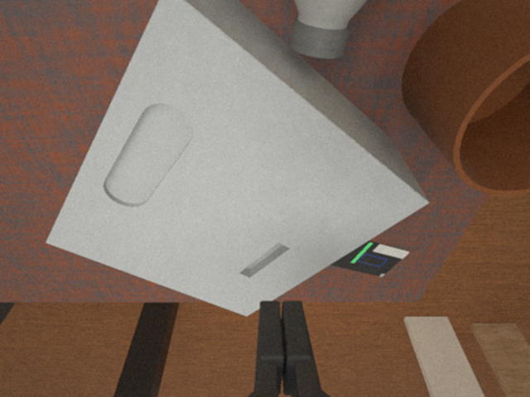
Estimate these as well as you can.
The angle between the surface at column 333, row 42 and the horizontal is 20°.
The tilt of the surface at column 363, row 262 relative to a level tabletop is 0°.
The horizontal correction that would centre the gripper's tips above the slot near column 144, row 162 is 76 mm.
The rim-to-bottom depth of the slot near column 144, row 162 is 3 mm.
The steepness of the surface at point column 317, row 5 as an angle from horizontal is 39°.
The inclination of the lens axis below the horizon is 48°.
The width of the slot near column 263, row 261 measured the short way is 11 mm.
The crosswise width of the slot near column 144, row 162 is 26 mm.
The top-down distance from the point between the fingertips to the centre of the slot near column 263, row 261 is 65 mm.
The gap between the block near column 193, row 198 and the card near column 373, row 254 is 60 mm.
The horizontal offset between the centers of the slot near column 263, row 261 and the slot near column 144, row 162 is 111 mm.
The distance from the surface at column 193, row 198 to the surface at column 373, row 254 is 239 mm.
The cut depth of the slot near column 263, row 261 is 8 mm.
